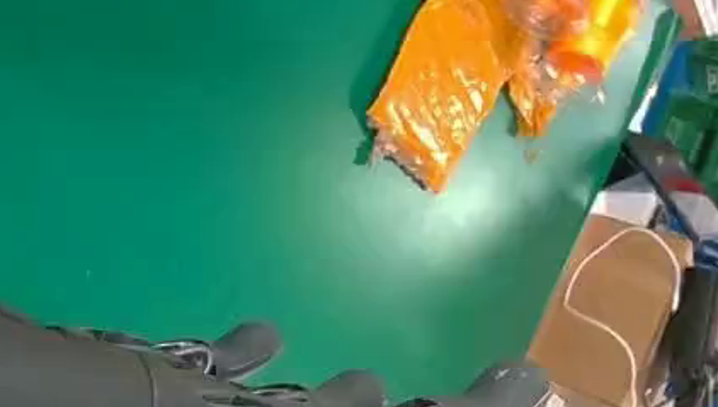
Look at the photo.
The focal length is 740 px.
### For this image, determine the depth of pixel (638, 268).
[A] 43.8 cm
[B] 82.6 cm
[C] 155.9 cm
[B] 82.6 cm

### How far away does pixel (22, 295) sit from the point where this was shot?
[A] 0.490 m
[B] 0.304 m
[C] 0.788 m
[B] 0.304 m

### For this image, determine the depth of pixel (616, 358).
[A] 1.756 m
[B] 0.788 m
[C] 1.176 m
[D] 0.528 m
[B] 0.788 m

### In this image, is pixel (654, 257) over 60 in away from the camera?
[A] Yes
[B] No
[B] No

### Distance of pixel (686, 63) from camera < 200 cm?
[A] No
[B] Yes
[A] No

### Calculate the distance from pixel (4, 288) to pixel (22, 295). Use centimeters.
0.9 cm.

